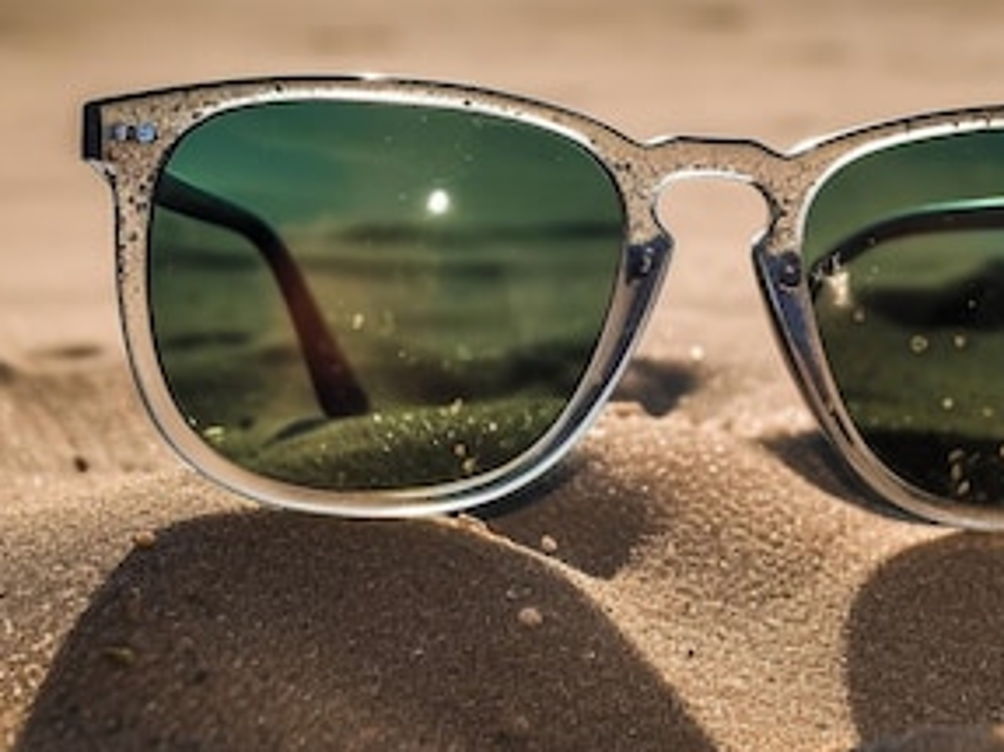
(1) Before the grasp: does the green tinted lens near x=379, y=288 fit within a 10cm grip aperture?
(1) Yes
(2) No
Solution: 1
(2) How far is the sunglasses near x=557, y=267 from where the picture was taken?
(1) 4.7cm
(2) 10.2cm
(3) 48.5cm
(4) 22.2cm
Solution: 4
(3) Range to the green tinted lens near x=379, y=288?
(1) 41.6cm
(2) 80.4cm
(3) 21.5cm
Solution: 3
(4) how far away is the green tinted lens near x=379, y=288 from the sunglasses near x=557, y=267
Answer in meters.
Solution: 0.021m.
